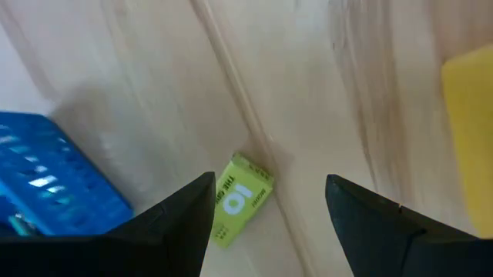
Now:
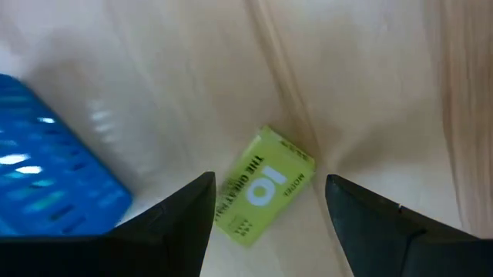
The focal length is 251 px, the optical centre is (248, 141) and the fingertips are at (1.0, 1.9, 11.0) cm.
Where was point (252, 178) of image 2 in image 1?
[227, 193]
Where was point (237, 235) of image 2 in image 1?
[217, 239]
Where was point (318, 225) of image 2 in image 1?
[281, 231]
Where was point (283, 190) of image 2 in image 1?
[250, 202]
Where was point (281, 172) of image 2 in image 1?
[249, 188]
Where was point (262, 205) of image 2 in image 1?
[235, 214]
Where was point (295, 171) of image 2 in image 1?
[259, 187]
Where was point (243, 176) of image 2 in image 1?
[221, 192]
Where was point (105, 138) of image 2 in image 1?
[113, 162]
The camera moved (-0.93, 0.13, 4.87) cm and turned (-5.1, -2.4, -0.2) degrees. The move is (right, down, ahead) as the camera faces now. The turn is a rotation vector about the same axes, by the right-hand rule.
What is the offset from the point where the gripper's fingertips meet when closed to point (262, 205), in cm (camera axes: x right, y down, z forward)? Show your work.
Match in image 1: (235, 214)
Lens distortion: small
With the camera's turn undone = (235, 214) rotated by (5.1, 2.4, 0.2) degrees = (245, 190)
Disparity in x = 245 − 262 = -17 px
Pixels from centre = 245 − 248 = -3 px
Depth = (focal length × move right − pixels from centre × move ahead) / disparity = (251 × (-0.93) − (-3) × 4.87) / (-17) = (-233.43 − (-14.61)) / (-17) = -218.82 / (-17) = 12.9 cm
Right of the camera = (x − centre x) × depth / focal length = (262 − 248) × 12.9 / 251 = 0.7 cm
Down from the camera = (y − centre y) × depth / focal length = (205 − 141) × 12.9 / 251 = 3.3 cm
From the fingertips = (right, down, depth) − fingertips = (0.7, 3.3, 12.9) − (1.0, 1.9, 11.0) = (-0.3, 1.4, 1.9) cm
Would closing now pinch that exact spot? no
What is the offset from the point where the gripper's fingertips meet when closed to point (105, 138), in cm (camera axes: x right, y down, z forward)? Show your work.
Match in image 1: (113, 162)
Lens distortion: small
With the camera's turn undone = (113, 162) rotated by (5.1, 2.4, 0.2) degrees = (127, 139)
Disparity in x = 127 − 105 = 22 px
Pixels from centre = 127 − 248 = -121 px
Depth = (focal length × move right − pixels from centre × move ahead) / disparity = (251 × (-0.93) − (-121) × 4.87) / 22 = (-233.43 − (-589.27)) / 22 = 355.84 / 22 = 16.2 cm
Right of the camera = (x − centre x) × depth / focal length = (105 − 248) × 16.2 / 251 = -9.2 cm
Down from the camera = (y − centre y) × depth / focal length = (138 − 141) × 16.2 / 251 = -0.2 cm
From the fingertips = (right, down, depth) − fingertips = (-9.2, -0.2, 16.2) − (1.0, 1.9, 11.0) = (-10.2, -2.1, 5.2) cm
Would closing now pinch that exact spot? no
